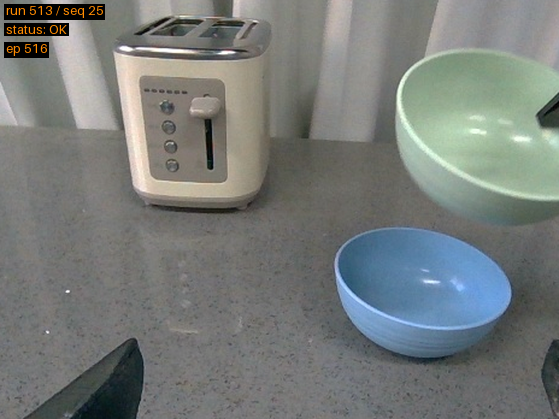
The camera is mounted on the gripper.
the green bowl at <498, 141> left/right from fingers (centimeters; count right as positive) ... 15.2
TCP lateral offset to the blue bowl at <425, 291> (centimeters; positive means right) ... 10.6
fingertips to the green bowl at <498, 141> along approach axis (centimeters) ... 29.2
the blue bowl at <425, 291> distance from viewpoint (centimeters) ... 41.5
